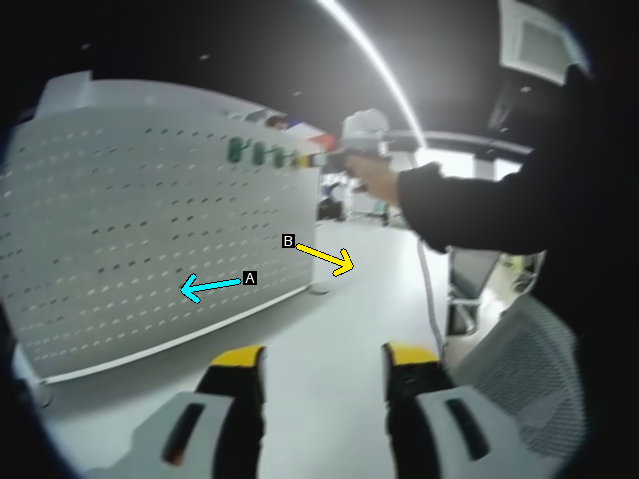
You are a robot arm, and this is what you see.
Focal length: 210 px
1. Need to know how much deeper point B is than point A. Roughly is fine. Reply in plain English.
488 millimeters more distance.
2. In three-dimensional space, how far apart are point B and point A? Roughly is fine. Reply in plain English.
About 583 millimeters.
